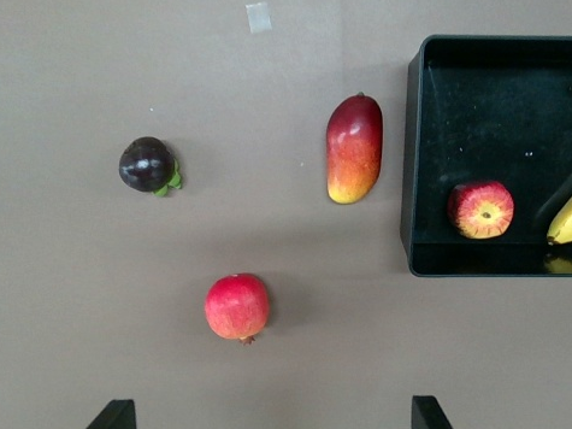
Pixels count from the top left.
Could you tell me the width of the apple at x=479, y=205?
7.1 centimeters

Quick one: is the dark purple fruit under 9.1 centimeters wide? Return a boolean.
true

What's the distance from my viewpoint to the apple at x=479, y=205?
51.0 centimeters

